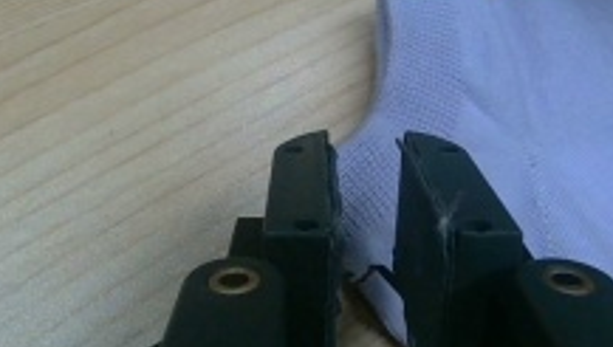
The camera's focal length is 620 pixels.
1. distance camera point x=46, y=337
10.8 cm
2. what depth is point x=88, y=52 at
13.9 cm
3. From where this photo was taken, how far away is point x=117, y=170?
12.6 cm
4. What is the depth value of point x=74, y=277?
11.4 cm
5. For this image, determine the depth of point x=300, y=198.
7.9 cm
